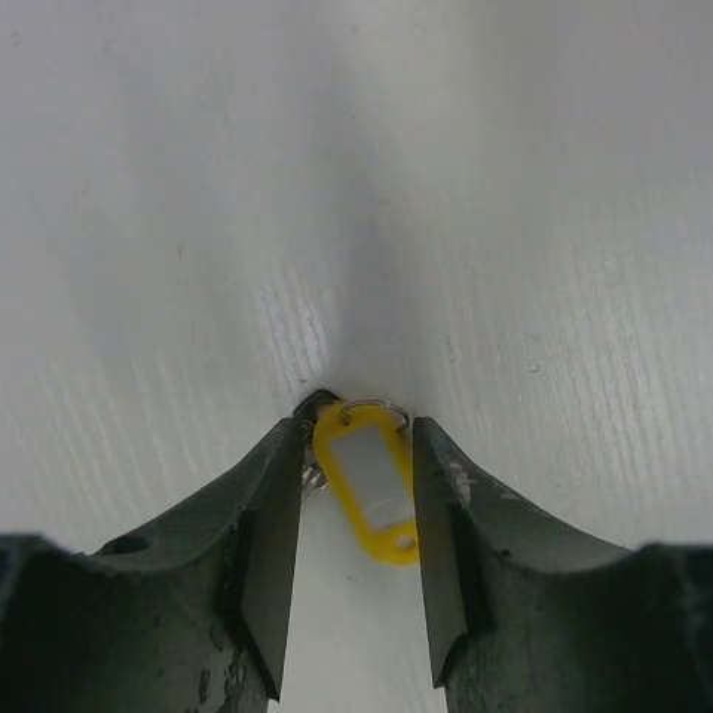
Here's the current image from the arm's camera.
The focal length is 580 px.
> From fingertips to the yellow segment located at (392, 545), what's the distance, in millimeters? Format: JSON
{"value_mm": 34}
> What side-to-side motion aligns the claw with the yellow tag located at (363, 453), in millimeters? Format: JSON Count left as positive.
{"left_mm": -2}
